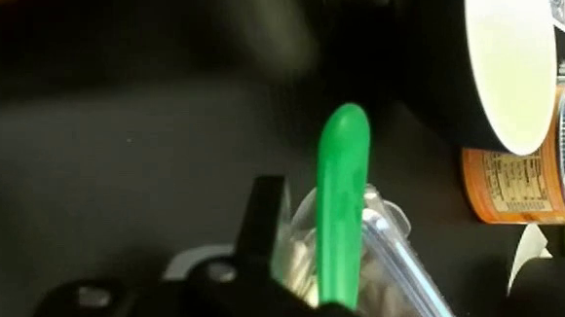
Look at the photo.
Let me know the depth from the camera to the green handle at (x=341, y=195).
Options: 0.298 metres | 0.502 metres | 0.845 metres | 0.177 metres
0.177 metres
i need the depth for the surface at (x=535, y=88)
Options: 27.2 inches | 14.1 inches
14.1 inches
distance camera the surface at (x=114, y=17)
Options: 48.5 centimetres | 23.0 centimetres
23.0 centimetres
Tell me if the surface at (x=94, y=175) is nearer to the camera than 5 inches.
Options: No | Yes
No
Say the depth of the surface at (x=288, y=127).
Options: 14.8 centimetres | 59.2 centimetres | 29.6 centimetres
29.6 centimetres
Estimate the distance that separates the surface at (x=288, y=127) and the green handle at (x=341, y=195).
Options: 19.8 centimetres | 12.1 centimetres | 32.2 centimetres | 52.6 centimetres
12.1 centimetres
